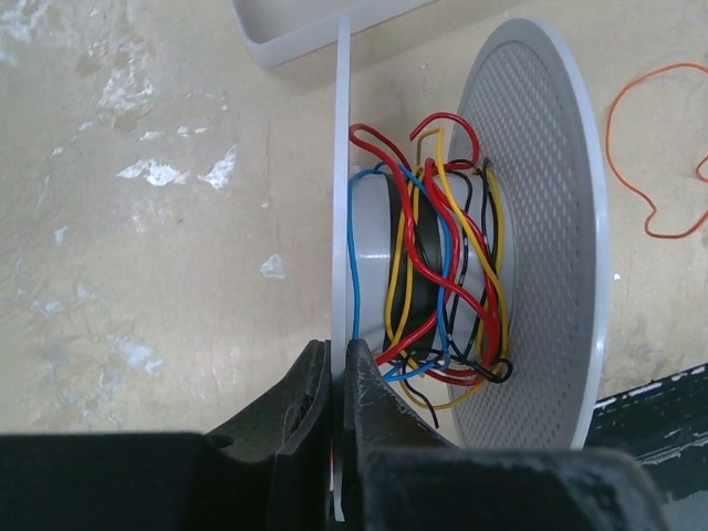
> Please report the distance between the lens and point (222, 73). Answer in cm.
29.3 centimeters.
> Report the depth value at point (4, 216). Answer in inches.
11.7 inches.
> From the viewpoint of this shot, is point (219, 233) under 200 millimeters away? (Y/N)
N.
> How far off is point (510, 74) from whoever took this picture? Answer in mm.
166 millimeters.
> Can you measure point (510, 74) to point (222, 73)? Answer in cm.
19.2 centimeters.
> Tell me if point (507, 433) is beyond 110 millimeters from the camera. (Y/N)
Y.
